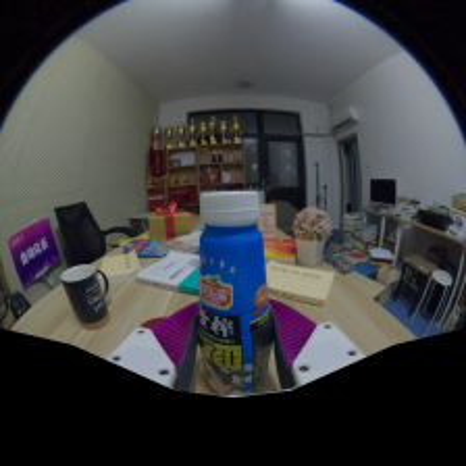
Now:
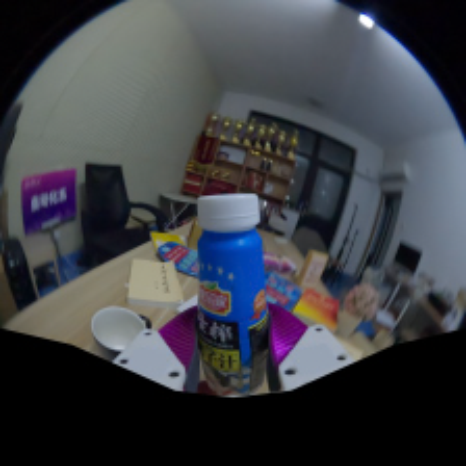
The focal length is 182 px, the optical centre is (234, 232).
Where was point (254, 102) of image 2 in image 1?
[189, 104]
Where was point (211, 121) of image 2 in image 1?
[154, 136]
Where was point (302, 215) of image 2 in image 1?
[267, 191]
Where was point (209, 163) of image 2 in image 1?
[164, 174]
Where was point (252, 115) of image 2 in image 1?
[190, 116]
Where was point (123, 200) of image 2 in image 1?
[96, 231]
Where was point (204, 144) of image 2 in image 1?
[155, 158]
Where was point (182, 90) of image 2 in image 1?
[118, 117]
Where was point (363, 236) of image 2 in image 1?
[333, 189]
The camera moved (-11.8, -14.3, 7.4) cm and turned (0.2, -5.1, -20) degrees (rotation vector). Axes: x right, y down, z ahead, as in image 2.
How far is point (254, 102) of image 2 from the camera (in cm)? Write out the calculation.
In image 1: (189, 104)
Lens distortion: too large to triangulate
Depth ≈ 287.1 cm
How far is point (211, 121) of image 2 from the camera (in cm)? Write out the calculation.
In image 1: (154, 136)
Lens distortion: too large to triangulate
Depth ≈ 289.4 cm
